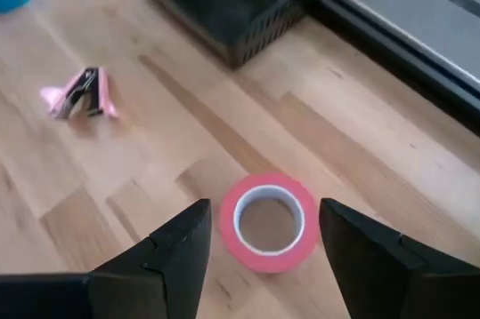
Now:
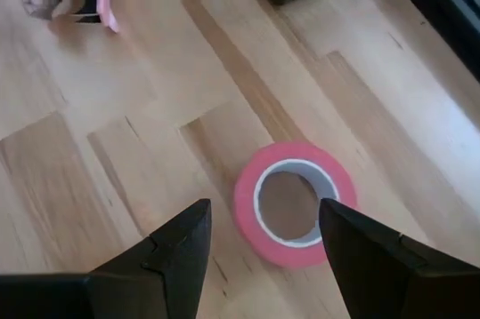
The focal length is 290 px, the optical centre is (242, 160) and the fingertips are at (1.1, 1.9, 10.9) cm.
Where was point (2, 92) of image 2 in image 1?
[40, 180]
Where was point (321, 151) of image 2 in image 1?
[288, 176]
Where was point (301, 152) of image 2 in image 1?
[272, 179]
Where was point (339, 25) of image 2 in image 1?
[286, 71]
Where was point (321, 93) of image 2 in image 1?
[281, 128]
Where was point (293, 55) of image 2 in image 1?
[254, 104]
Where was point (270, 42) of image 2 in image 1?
[234, 98]
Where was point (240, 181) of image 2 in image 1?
[223, 210]
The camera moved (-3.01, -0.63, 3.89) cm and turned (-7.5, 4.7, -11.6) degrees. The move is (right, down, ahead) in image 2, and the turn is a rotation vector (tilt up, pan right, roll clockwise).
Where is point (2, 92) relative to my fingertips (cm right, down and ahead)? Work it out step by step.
Same point in image 1: (40, 180)
Lens distortion: small
With the camera's turn undone = (40, 180) rotated by (7.5, -4.7, 11.6) degrees = (5, 96)
Parallax in y = 96 - 92 = 4 px, too small to triangulate
Estimated depth ≈ 16.4 cm
Right of the camera ≈ -13.8 cm
Down from the camera ≈ -3.9 cm
Offset = (right, down, depth) - fingertips = (-13.8, -3.9, 16.4) - (1.1, 1.9, 10.9) = (-14.9, -5.8, 5.5) cm
Between the fingers? no
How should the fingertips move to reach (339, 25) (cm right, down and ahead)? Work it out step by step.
Same point in image 1: (286, 71)
Lens distortion: small
With the camera's turn undone = (286, 71) rotated by (7.5, -4.7, 11.6) degrees = (285, 38)
Parallax in x = 285 - 339 = -54 px
Pixels from centre = 285 - 242 = 43 px
Depth = (focal length · move right - pixels from centre · move ahead) / parallax = (290 · (-3.01) - 43 · 3.89) / (-54) = (-872.9 - 167.27) / (-54) = -1040.17 / (-54) = 19.3 cm
Right of the camera = (x - centre x) · depth / focal length = (339 - 242) · 19.3 / 290 = 6.5 cm
Down from the camera = (y - centre y) · depth / focal length = (25 - 160) · 19.3 / 290 = -9.0 cm
Offset = (right, down, depth) - fingertips = (6.5, -9.0, 19.3) - (1.1, 1.9, 10.9) = (5.4, -10.9, 8.4) cm
Between the fingers? no
